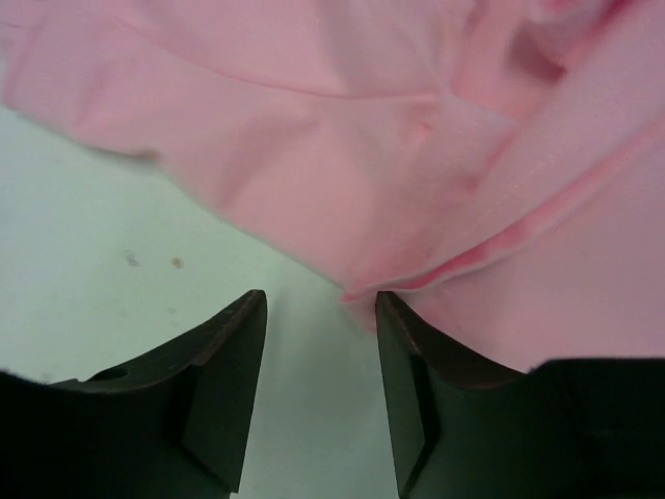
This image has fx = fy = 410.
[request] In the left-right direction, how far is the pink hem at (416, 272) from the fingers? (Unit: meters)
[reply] Maybe 0.037 m right.
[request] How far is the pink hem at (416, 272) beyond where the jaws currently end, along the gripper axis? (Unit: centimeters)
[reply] I'd say 1.1 cm.
